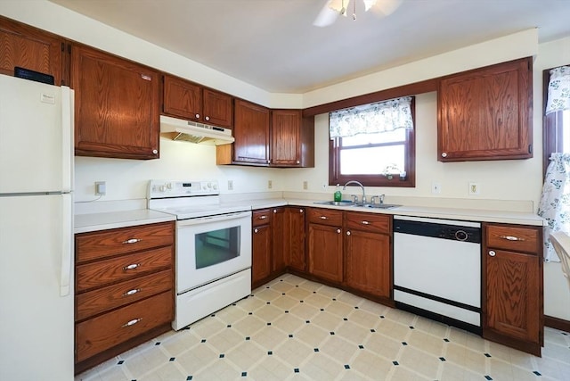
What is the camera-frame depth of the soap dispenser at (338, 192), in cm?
309.4
